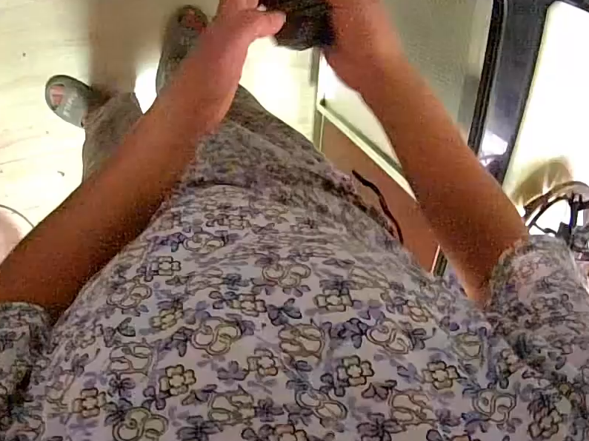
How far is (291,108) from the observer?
1464 millimetres

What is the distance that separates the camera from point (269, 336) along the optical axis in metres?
0.207

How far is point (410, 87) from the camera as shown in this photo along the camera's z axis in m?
0.334

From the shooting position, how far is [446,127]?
34.4cm

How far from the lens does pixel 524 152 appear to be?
2.085 ft

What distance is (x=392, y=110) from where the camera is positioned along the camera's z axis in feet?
1.151

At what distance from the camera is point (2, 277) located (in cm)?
25.3

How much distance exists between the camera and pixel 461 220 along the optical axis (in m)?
0.356

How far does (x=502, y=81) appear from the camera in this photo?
577mm
